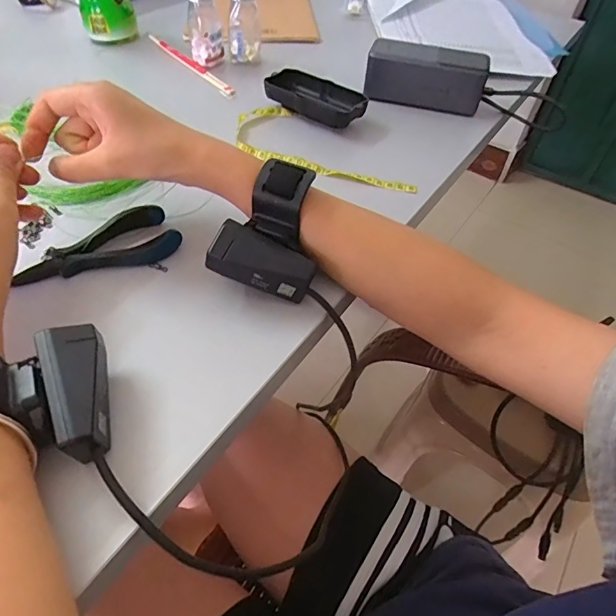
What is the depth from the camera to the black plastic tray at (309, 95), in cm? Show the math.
Edges: (264, 78), (361, 116)
Actual size across the line of sight ≈ 11.1 cm
Size in pixels = √((361 − 264)² + (116 − 78)²) = 104 px
Focal length ≈ 460 px
Depth = focal length × actual size / size in pixels = 460 × 11.1 / 104 = 49.1 cm
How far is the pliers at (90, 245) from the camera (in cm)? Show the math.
Edges: (14, 275), (178, 248)
Actual size across the line of sight ≈ 12.1 cm
Size in pixels = √((178 − 14)² + (275 − 248)²) = 166 px
Depth = focal length × actual size / size in pixels = 460 × 12.1 / 166 = 33.5 cm
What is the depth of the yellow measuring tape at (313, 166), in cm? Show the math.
Edges: (249, 111), (413, 193)
Actual size across the line of sight ≈ 18.1 cm
Size in pixels = √((413 − 249)² + (193 − 111)²) = 183 px
Depth = focal length × actual size / size in pixels = 460 × 18.1 / 183 = 45.5 cm
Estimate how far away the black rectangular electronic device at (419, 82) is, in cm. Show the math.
Edges: (366, 68), (484, 86)
Actual size across the line of sight ≈ 13.2 cm
Size in pixels = √((484 − 366)² + (86 − 68)²) = 119 px
Depth = focal length × actual size / size in pixels = 460 × 13.2 / 119 = 51.0 cm
